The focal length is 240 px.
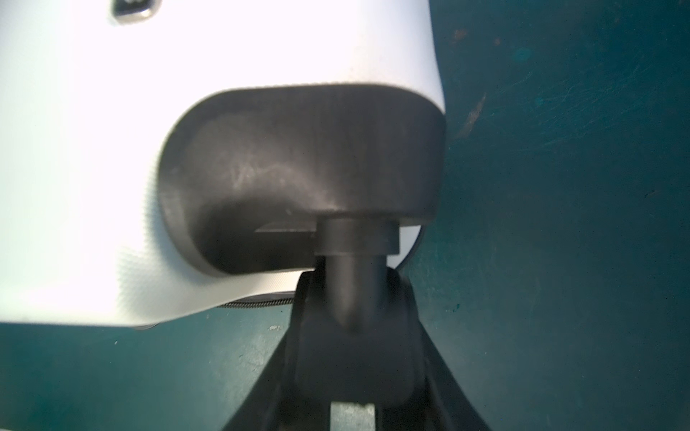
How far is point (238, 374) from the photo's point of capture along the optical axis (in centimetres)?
24.8

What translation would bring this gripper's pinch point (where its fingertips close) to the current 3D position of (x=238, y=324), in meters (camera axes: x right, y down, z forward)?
(-0.114, 0.073, 0.162)

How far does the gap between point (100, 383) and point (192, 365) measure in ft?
0.380

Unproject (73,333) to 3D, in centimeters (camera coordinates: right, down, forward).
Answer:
(-32.5, 14.8, 28.8)

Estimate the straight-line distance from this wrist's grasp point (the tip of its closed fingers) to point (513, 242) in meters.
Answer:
0.209

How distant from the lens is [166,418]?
252 millimetres

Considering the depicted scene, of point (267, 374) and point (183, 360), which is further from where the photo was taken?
point (183, 360)

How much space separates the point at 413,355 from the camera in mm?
60

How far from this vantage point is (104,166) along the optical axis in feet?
0.199

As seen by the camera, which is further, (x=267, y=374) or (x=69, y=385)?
(x=69, y=385)

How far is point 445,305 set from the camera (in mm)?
229

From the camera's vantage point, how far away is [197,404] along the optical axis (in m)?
0.249

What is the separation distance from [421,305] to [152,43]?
247 millimetres

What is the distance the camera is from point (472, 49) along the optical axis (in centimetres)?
27.0

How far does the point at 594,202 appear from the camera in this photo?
0.735ft

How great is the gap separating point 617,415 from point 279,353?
293mm

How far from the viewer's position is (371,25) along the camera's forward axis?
5.6cm

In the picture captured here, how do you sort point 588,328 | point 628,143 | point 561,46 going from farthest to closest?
point 561,46, point 628,143, point 588,328

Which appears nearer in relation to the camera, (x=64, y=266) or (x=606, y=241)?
(x=64, y=266)

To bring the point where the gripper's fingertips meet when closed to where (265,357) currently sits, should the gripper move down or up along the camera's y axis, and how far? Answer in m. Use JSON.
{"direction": "down", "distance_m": 0.099}

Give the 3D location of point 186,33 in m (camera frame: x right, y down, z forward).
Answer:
(-0.040, -0.039, 0.060)

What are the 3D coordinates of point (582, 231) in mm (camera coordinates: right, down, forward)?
(216, 26, 222)

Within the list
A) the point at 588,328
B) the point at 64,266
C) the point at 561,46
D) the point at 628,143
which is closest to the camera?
the point at 64,266

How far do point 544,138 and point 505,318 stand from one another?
0.169 metres

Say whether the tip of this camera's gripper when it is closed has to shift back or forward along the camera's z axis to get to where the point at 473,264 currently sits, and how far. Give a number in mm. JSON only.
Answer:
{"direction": "forward", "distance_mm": 137}

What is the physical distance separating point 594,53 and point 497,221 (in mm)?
196

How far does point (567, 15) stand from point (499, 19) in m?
0.069
